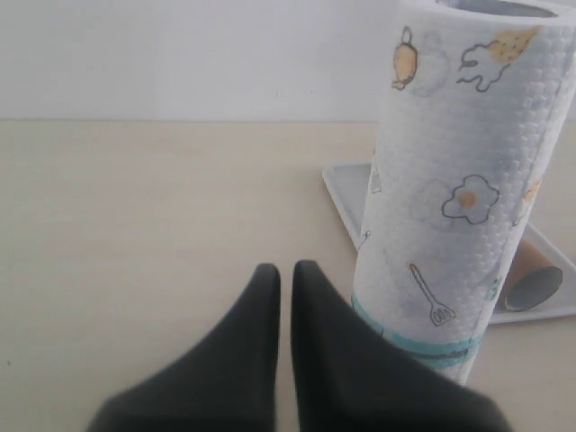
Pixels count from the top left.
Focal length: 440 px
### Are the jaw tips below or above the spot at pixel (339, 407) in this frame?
Above

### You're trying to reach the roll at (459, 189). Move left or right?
Right

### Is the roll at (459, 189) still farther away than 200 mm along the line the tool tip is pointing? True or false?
False

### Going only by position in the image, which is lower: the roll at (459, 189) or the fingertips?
The fingertips

